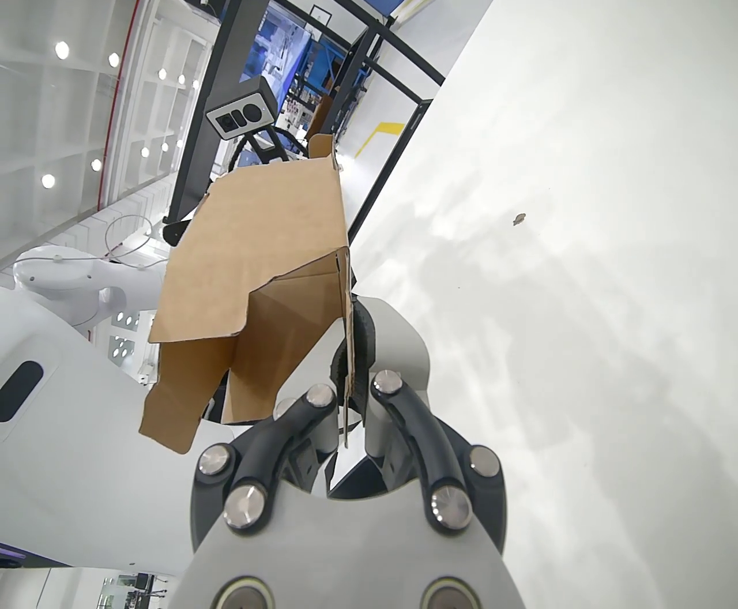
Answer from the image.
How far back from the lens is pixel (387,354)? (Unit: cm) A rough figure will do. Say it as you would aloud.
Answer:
Nine centimetres
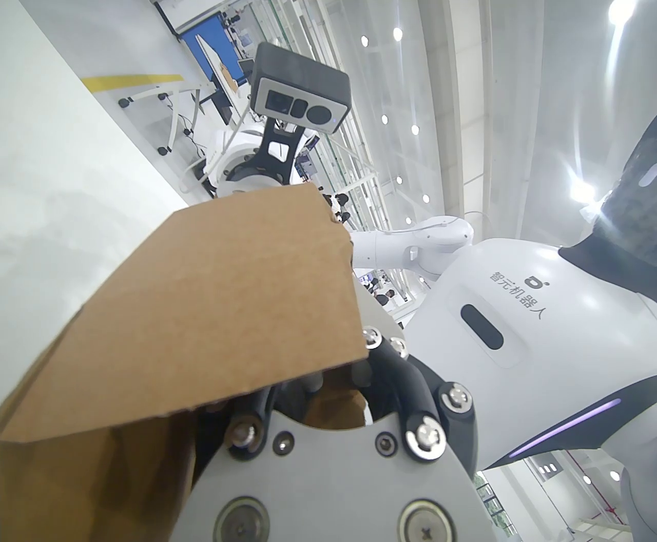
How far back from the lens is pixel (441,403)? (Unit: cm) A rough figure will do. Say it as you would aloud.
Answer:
Seven centimetres
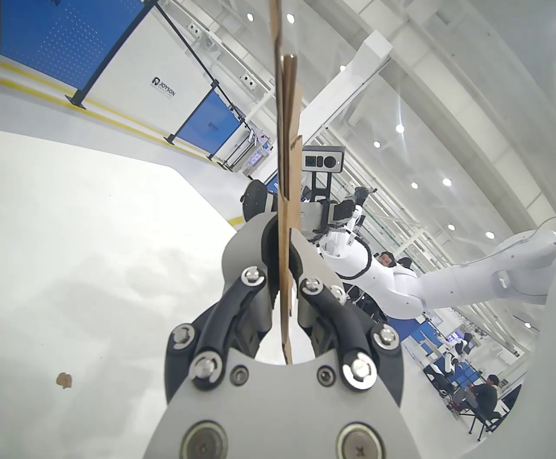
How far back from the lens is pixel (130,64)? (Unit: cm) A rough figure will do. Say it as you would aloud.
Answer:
One hundred eighty-seven centimetres
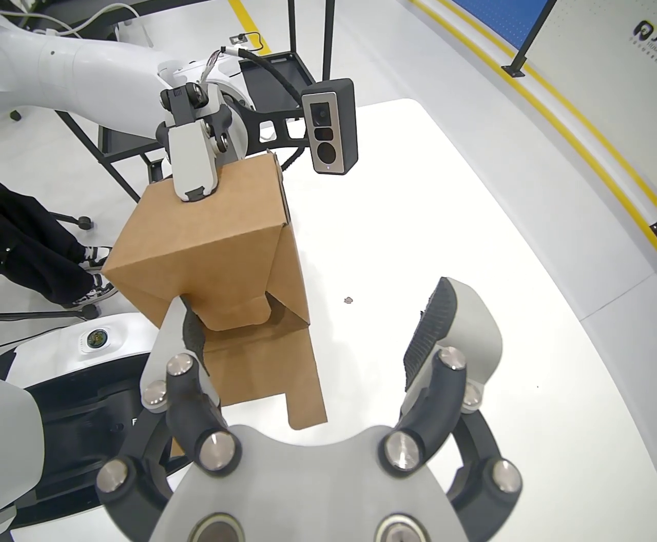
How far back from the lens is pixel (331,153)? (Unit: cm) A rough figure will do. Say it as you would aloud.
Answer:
Twenty-one centimetres
